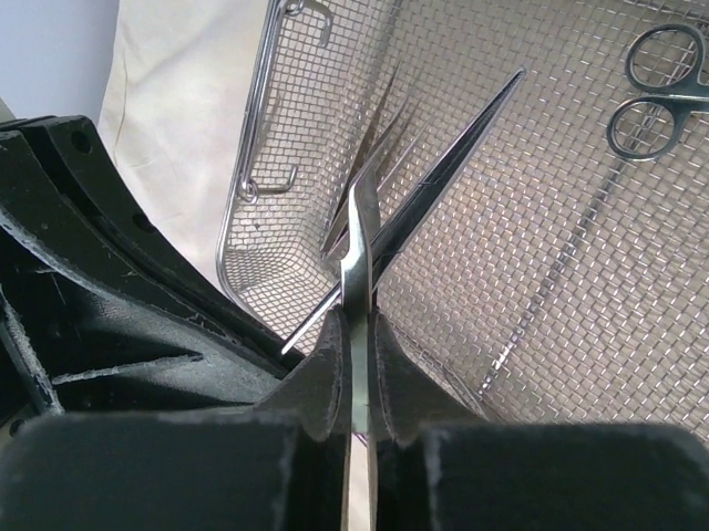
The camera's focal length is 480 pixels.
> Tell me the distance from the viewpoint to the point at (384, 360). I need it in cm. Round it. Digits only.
10
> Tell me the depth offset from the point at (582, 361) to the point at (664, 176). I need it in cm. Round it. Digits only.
-3
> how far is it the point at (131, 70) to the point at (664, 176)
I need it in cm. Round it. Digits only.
52
